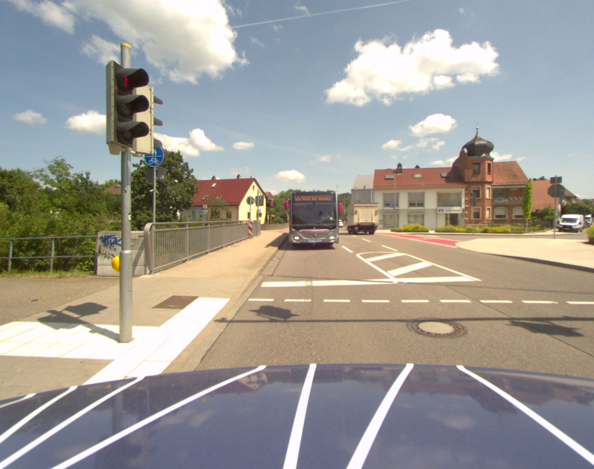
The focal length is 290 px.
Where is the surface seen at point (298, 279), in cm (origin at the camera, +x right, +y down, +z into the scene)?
(9, 125, 807)

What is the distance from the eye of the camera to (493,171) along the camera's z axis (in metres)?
37.1

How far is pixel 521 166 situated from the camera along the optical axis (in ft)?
132

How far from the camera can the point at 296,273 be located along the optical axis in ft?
29.2

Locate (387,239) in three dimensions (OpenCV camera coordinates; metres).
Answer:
(7.11, 0.37, 21.70)

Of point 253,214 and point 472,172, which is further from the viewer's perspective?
point 253,214

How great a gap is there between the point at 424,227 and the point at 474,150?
15.0m

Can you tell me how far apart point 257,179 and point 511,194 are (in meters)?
39.7

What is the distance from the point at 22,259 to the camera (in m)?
10.1

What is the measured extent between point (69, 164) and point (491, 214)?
62633 millimetres

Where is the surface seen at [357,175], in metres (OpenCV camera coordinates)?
(14.91, -14.27, 68.24)

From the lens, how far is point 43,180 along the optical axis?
145ft

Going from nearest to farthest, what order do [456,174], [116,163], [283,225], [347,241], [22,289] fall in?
[116,163] < [22,289] < [347,241] < [456,174] < [283,225]

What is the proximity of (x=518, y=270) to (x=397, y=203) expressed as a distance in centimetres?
3333

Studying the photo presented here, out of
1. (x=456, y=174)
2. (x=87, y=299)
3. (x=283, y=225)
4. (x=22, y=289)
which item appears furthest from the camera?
(x=283, y=225)

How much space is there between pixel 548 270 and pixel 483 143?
1395 inches

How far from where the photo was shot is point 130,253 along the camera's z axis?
24.5ft

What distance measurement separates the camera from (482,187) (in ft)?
120

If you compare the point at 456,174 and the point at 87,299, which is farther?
the point at 456,174

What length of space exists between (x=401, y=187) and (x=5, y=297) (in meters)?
39.6

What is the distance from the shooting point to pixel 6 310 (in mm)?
5360

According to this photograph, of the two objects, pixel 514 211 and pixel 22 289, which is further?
pixel 514 211

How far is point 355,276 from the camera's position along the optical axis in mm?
8327
